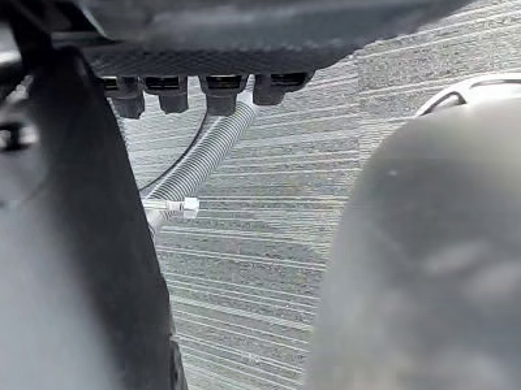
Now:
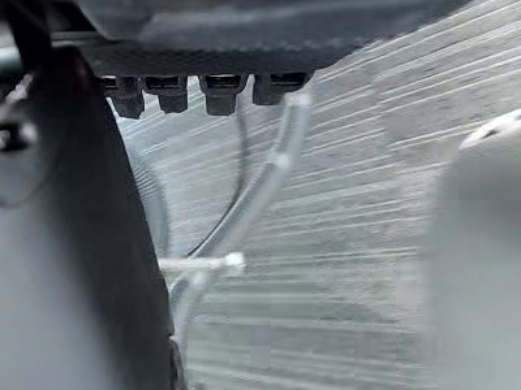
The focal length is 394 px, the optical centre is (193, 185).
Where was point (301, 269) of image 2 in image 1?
[254, 208]
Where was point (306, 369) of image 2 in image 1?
[247, 300]
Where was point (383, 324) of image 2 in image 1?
[323, 265]
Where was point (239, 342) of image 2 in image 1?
[186, 271]
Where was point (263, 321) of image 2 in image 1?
[212, 254]
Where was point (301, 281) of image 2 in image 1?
[253, 219]
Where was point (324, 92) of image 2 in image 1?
hidden
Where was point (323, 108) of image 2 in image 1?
hidden
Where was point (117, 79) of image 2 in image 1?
on the gripper
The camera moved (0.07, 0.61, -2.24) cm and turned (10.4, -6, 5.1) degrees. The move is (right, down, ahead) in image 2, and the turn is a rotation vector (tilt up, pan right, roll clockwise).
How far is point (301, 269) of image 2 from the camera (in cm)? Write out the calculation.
Same point in image 1: (254, 208)
Lens distortion: small
Corrected for the turn = (254, 208) rotated by (-10.4, 6, -5.1) degrees = (305, 275)
Disparity in y = 275 − 269 = 6 px, too small to triangulate
Depth by eye ≈ 73.4 cm
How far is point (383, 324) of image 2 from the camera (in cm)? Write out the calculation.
Same point in image 1: (323, 265)
Lens distortion: small
Corrected for the turn = (323, 265) rotated by (-10.4, 6, -5.1) degrees = (390, 333)
Disparity in y = 333 − 324 = 9 px, too small to triangulate
Depth by eye ≈ 63.5 cm
